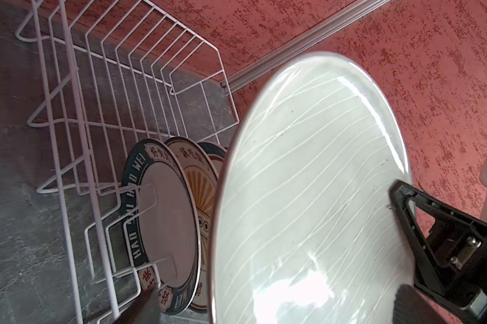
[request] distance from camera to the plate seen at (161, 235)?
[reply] I'd say 347 millimetres.
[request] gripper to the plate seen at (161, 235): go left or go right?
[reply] The answer is left.
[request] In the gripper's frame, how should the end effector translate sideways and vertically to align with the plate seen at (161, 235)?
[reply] Move 135 millimetres to the left and 169 millimetres down.
